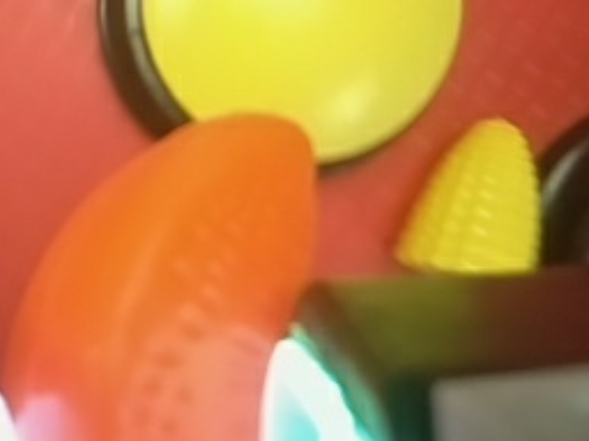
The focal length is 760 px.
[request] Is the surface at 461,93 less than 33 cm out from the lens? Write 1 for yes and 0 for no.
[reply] 1
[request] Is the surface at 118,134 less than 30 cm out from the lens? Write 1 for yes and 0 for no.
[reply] 1
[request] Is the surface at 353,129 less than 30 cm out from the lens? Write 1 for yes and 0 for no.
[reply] 1
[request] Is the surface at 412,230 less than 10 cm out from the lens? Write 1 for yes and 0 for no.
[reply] 0
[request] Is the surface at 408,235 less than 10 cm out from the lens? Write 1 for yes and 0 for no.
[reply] 0
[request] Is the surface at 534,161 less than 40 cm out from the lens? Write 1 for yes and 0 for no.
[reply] 1
